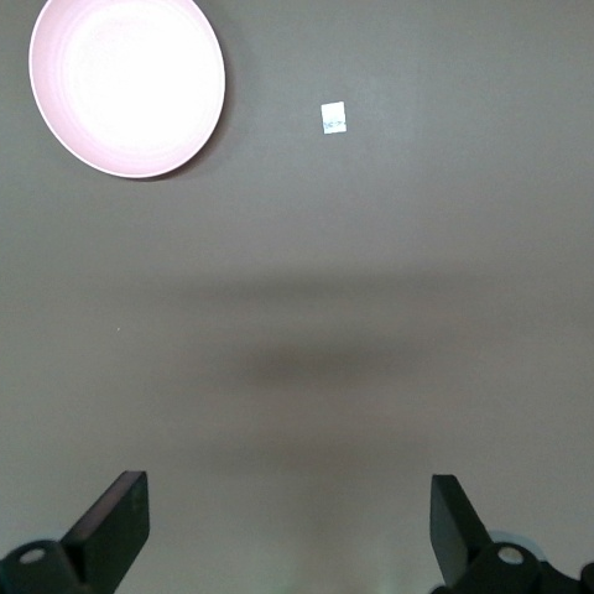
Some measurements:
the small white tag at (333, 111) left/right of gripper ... right
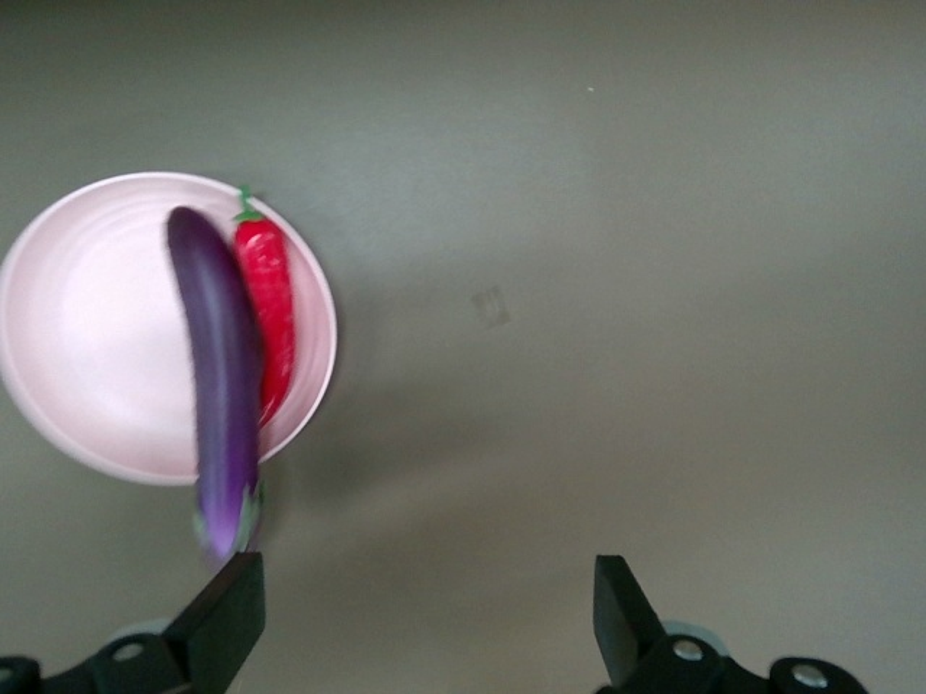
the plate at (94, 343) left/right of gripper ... left
